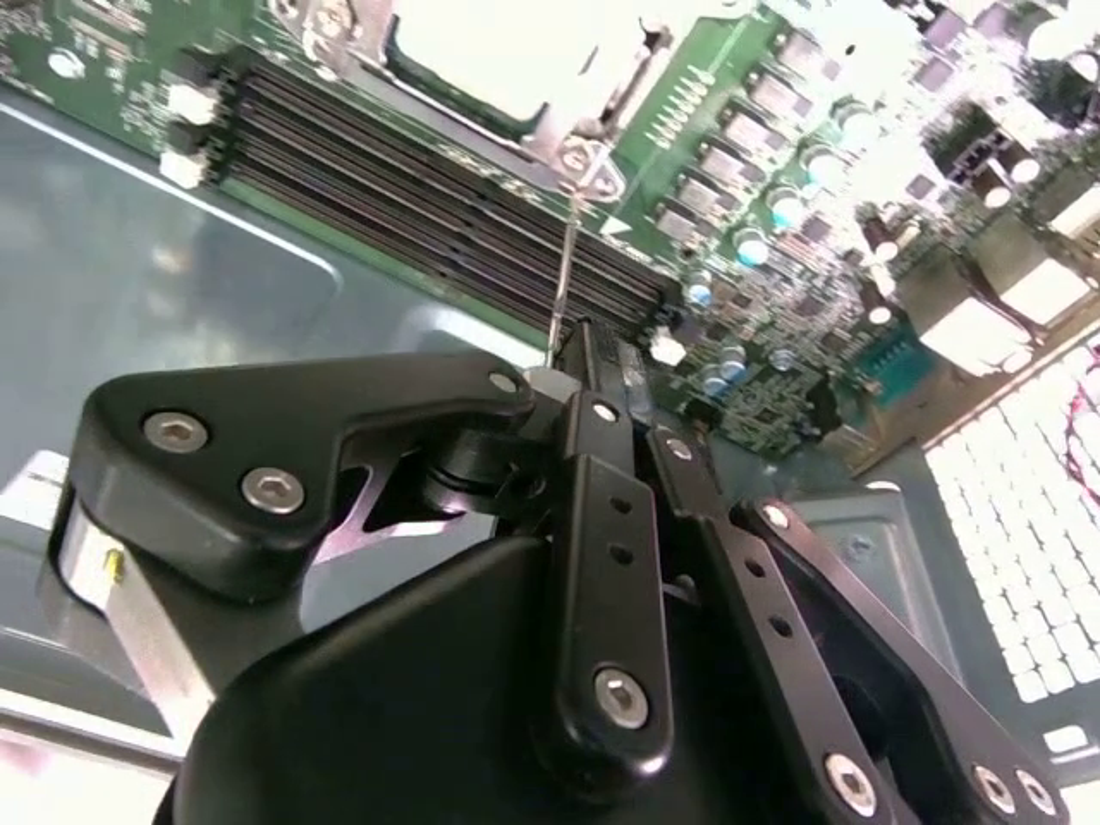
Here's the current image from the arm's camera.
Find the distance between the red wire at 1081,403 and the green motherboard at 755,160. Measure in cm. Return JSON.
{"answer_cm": 10.1}
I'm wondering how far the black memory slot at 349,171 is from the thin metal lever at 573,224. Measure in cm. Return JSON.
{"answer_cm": 6.8}
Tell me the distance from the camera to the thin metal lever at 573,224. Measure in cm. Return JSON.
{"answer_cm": 20.5}
